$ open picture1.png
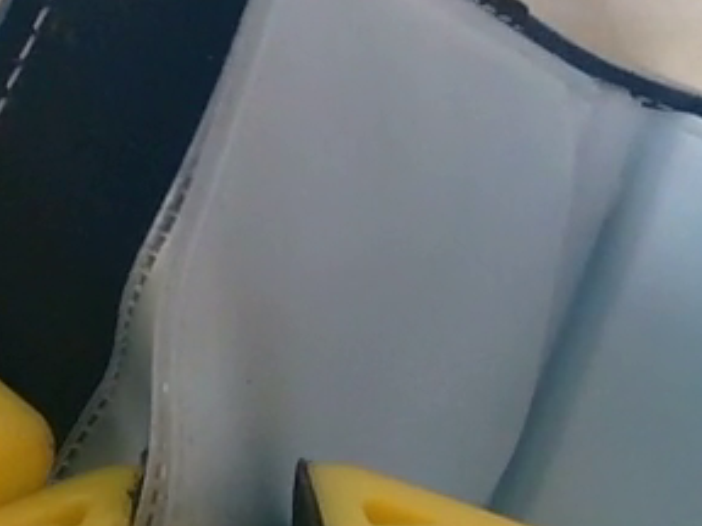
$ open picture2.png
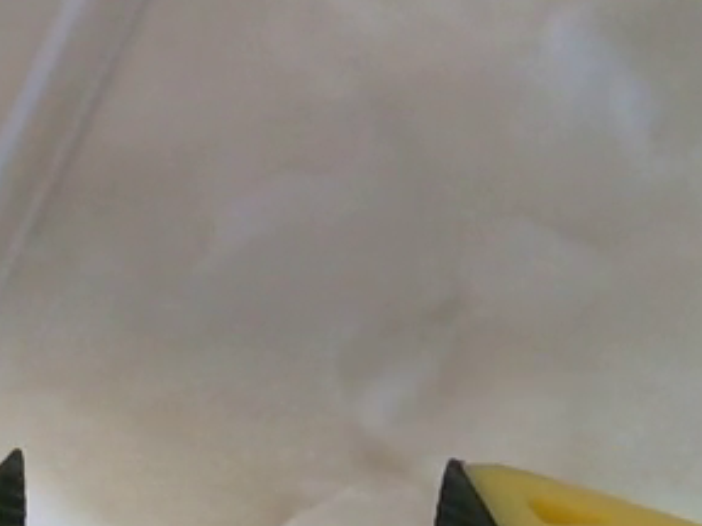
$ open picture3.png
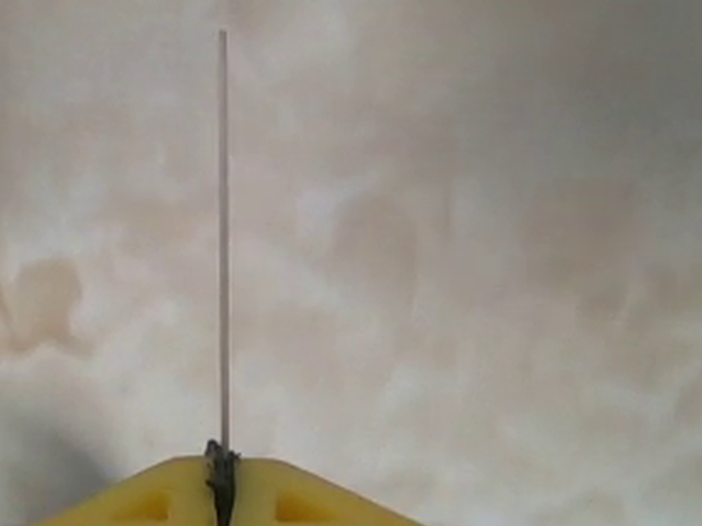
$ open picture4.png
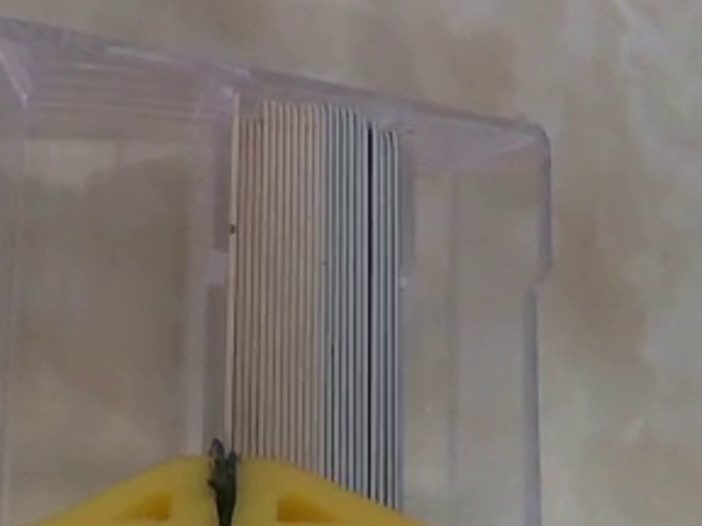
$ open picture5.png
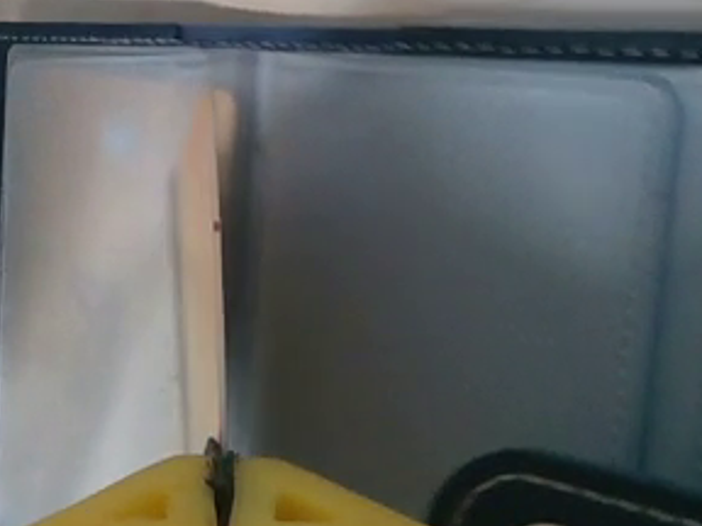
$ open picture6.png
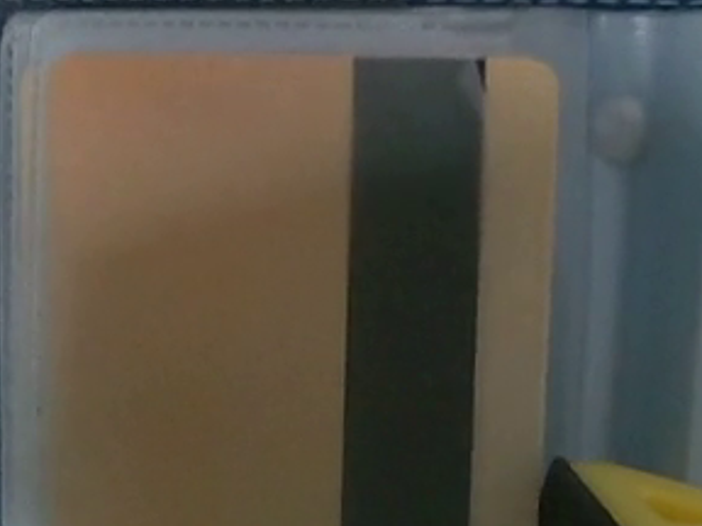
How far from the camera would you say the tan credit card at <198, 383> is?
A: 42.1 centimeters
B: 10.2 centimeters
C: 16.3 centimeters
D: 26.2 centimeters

B

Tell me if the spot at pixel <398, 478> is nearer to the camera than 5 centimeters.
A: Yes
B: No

B

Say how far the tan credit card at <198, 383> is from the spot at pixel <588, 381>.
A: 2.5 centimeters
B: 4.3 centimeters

B

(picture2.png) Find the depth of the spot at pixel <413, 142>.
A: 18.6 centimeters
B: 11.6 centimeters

B

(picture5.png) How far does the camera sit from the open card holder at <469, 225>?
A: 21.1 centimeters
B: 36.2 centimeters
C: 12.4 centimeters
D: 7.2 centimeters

C

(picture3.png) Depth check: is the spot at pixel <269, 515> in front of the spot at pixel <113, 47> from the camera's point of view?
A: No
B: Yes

B

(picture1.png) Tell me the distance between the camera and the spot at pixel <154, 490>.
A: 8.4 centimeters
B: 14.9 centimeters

A

